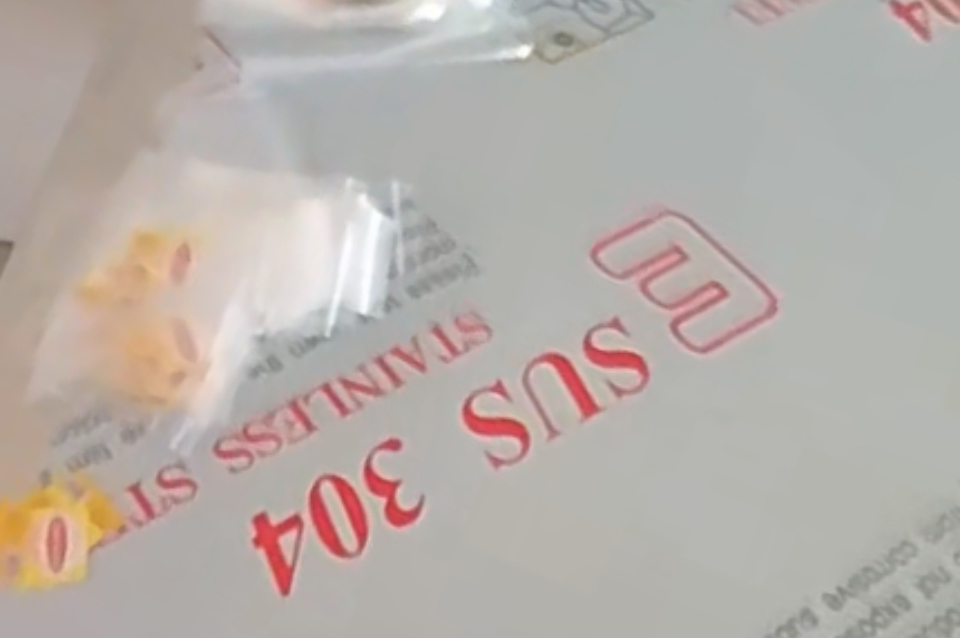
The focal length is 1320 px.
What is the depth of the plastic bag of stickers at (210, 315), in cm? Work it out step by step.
Edge pixels: (100, 213), (381, 308)
Real span ~ 16.0 cm
Span in pixels = sqrt((381 - 100)**2 + (308 - 213)**2) = 297 px
Depth = focal length * real span / span in pixels = 1320 * 16.0 / 297 = 71.1 cm
